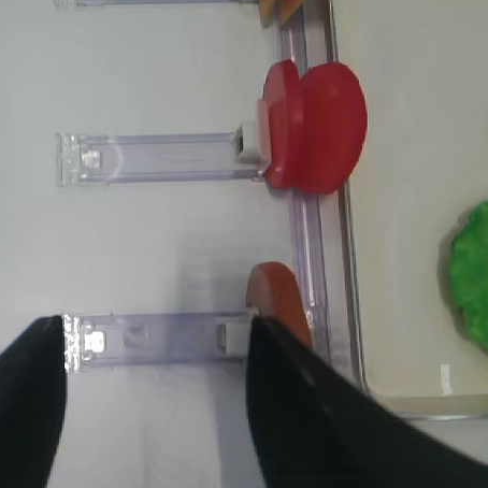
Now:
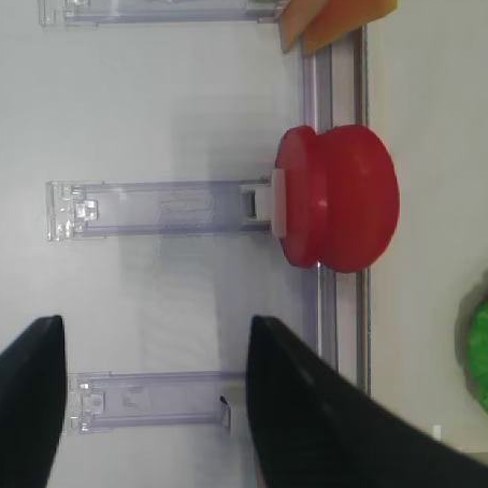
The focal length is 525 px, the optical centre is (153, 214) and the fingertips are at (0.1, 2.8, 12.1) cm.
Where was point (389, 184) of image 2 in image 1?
[357, 103]
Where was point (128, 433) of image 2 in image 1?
[128, 372]
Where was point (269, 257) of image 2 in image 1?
[257, 200]
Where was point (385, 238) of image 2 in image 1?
[356, 150]
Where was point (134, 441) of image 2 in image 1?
[134, 380]
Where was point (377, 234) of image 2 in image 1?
[349, 147]
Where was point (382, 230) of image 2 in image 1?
[352, 143]
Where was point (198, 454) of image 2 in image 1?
[195, 390]
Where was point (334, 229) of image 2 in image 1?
[311, 149]
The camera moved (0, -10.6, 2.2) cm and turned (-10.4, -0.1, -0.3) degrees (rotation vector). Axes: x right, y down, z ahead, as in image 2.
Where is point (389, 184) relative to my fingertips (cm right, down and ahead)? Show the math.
Same point in image 1: (357, 103)
Lens distortion: small
Corrected for the turn = (357, 103) rotated by (10.4, 0.1, 0.3) degrees = (371, -1)
Disparity in y = -1 - 184 = -185 px
Pixels from centre = -1 - 214 = -215 px
Depth = (focal length * move down - pixels from centre * move ahead) / disparity = (525 * (-10.6) - (-215) * 2.2) / (-185) = (-5565 - (-473)) / (-185) = -5092 / (-185) = 27.5 cm
Right of the camera ~ 12.2 cm
Down from the camera ~ -1.6 cm
From the fingertips = (right, down, depth) - fingertips = (12.2, -1.6, 27.5) - (0.1, 2.8, 12.1) = (12.1, -4.4, 15.4) cm
Between the fingers? no
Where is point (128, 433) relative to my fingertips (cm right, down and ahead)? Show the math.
Same point in image 1: (128, 372)
Lens distortion: small
Corrected for the turn = (128, 372) rotated by (10.4, 0.1, 0.3) degrees = (129, 272)
Disparity in y = 272 - 433 = -161 px
Pixels from centre = 272 - 214 = 58 px
Depth = (focal length * move down - pixels from centre * move ahead) / disparity = (525 * (-10.6) - 58 * 2.2) / (-161) = (-5565 - 127.6) / (-161) = -5692.6 / (-161) = 35.4 cm
Right of the camera = (x - centre x) * depth / focal length = (128 - 153) * 35.4 / 525 = -1.7 cm
Down from the camera = (y - centre y) * depth / focal length = (433 - 214) * 35.4 / 525 = 14.8 cm
From the fingertips = (right, down, depth) - fingertips = (-1.7, 14.8, 35.4) - (0.1, 2.8, 12.1) = (-1.8, 12.0, 23.3) cm
Between the fingers? no
